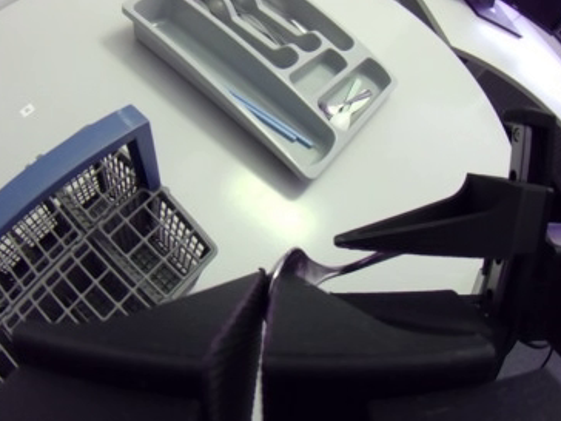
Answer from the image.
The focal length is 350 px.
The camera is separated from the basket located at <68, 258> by 203mm.
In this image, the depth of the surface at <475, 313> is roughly 134mm.
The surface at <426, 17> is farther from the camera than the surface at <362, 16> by 191mm.
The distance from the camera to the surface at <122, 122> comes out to 159mm.
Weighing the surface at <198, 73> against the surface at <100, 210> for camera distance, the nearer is the surface at <100, 210>.
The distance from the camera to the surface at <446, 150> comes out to 558mm.
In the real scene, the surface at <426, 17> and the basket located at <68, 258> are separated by 1043mm, point to point.
